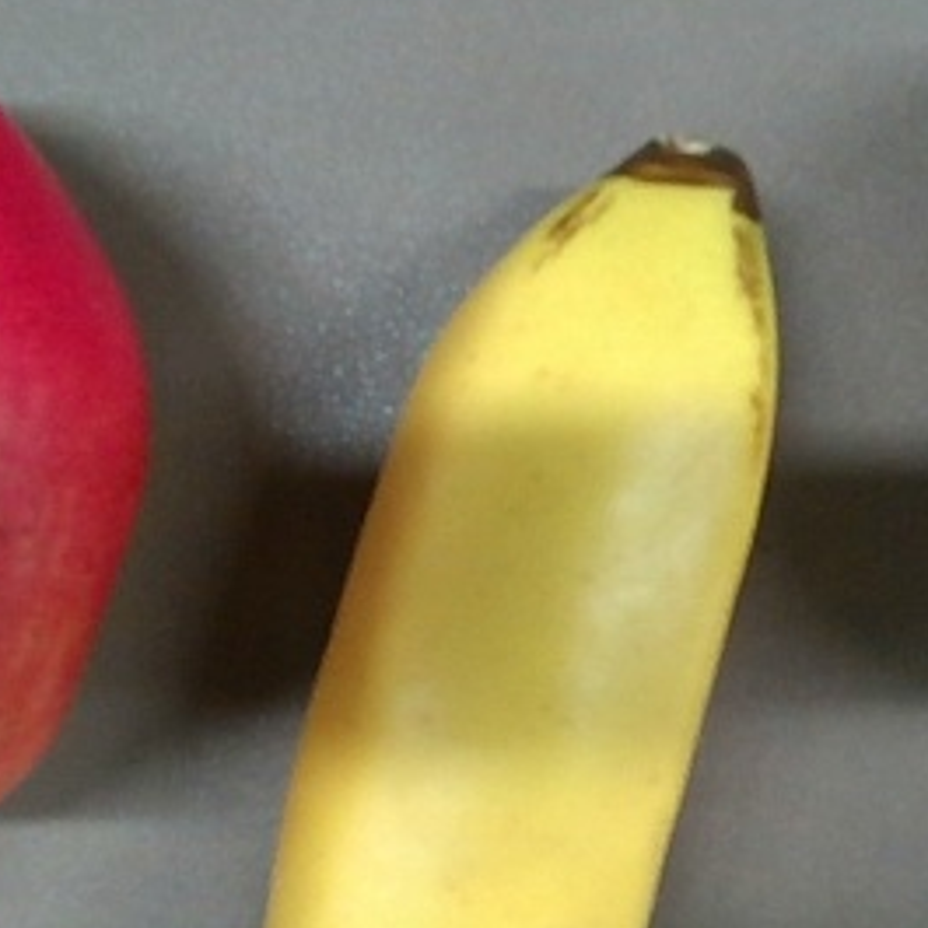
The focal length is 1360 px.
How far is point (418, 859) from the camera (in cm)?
12.0
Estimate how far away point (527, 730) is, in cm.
11.9
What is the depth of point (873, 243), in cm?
15.4
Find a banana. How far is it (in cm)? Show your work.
Position in the image: (502, 723)
Opposite edges: (304, 737), (673, 817)
Apparent size = √((673 - 304)² + (817 - 737)²) = 378 px
Physical size ≈ 3.5 cm
Distance = focal length · physical size / apparent size = 1360 · 3.5 / 378 = 12.6 cm
